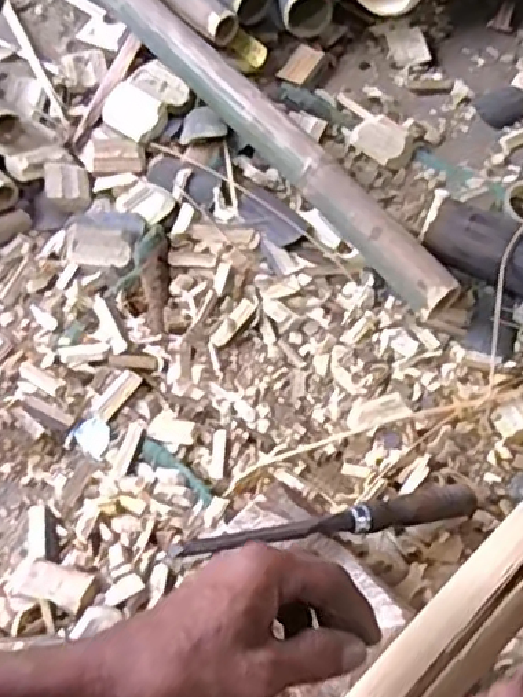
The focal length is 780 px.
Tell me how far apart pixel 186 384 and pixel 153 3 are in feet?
1.33

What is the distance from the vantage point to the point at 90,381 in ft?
2.17

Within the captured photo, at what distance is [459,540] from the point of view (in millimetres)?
588

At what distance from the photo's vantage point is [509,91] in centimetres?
81.6

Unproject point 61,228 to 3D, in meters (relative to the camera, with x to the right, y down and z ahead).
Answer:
(-0.183, -0.109, 0.730)

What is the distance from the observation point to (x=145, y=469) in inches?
24.79

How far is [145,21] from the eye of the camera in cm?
80.1

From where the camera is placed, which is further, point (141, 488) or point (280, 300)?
point (280, 300)

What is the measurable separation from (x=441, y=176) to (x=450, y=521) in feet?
1.15

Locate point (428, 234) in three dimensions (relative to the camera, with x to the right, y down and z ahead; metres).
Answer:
(0.146, -0.099, 0.677)

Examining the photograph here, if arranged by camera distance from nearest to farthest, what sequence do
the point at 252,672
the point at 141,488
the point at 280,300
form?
the point at 252,672
the point at 141,488
the point at 280,300

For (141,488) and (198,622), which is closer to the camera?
(198,622)

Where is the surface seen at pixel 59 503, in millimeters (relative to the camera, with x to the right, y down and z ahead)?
(-158, 122, 619)

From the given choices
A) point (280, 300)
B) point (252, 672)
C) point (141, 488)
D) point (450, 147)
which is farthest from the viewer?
point (450, 147)

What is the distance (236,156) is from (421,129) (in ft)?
0.63

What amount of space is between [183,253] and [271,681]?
440 mm

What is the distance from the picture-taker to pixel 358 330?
688 mm

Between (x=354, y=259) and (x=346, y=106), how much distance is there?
0.19 meters

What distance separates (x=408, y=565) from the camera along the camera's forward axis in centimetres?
58.4

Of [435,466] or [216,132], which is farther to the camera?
[216,132]

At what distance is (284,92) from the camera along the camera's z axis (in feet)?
2.65

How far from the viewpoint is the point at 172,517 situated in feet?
2.00

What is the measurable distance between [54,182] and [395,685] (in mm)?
532
